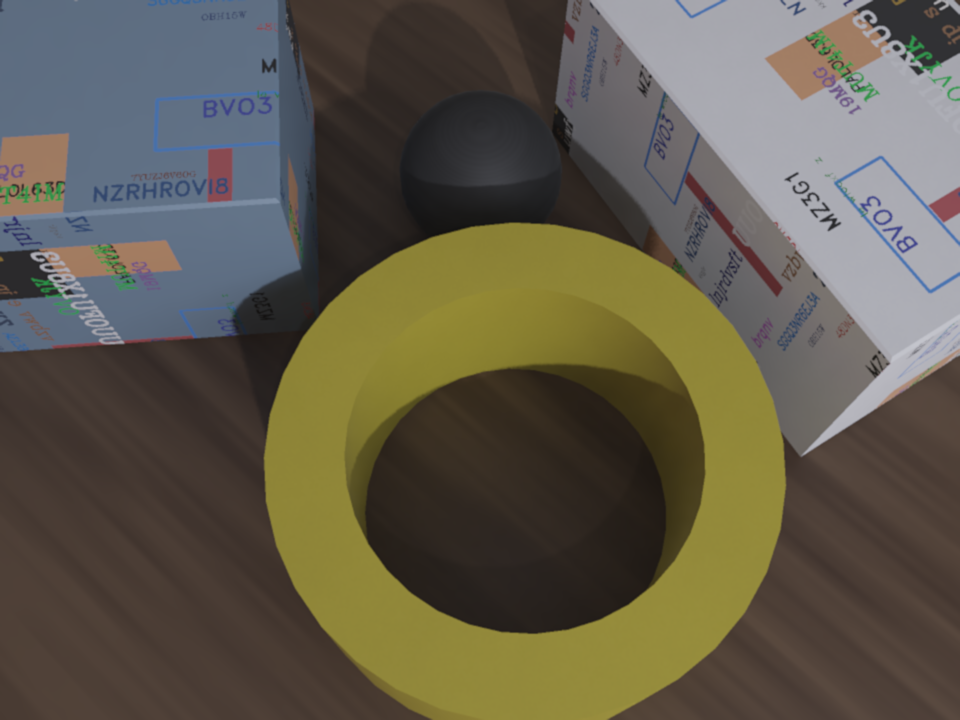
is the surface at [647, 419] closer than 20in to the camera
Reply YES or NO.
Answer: YES
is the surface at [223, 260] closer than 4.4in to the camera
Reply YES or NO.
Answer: NO
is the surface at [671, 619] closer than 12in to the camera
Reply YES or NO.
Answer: YES
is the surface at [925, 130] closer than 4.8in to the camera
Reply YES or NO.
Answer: NO
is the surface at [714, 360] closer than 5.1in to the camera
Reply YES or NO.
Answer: NO
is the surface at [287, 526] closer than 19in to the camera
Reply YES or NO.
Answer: YES
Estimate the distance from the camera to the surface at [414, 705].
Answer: roughly 9.0in
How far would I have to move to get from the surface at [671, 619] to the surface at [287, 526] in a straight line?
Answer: roughly 3.1in
